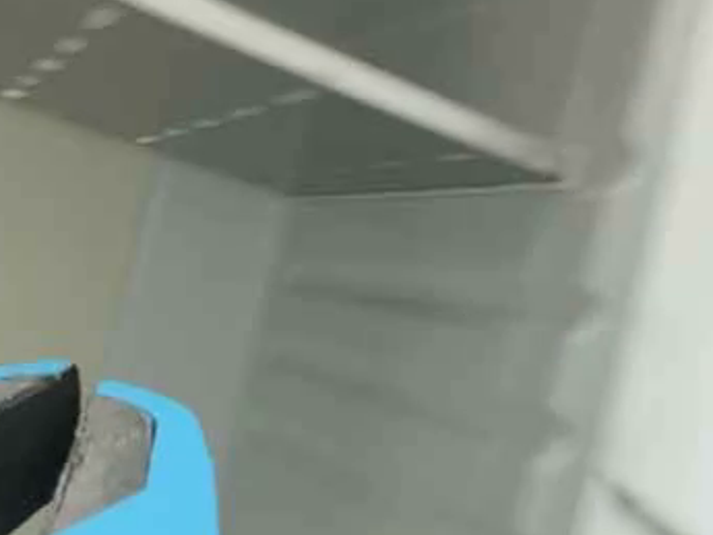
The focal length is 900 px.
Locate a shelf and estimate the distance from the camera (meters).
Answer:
(275, 38), 0.275 meters

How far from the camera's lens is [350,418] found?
1.379 ft

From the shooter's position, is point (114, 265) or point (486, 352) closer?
point (486, 352)

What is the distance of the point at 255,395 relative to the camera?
0.519 m

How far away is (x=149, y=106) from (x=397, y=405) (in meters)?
0.167

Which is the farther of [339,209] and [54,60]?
[339,209]

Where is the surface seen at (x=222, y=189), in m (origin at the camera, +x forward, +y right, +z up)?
(0.527, -0.078, 0.046)

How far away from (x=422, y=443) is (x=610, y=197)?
12.6cm

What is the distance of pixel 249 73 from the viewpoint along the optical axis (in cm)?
29.7

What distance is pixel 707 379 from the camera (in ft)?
0.843

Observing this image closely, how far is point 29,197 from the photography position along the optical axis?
48.8 cm

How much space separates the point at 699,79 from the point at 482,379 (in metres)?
0.128

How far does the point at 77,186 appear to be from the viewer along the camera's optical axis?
498 mm

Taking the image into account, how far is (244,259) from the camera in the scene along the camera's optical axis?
537 millimetres

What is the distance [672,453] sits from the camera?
259 mm

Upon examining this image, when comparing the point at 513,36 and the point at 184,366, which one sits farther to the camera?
the point at 184,366

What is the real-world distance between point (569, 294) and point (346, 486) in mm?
154

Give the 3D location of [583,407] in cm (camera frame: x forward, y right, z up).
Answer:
(29.4, 7.5, -4.6)
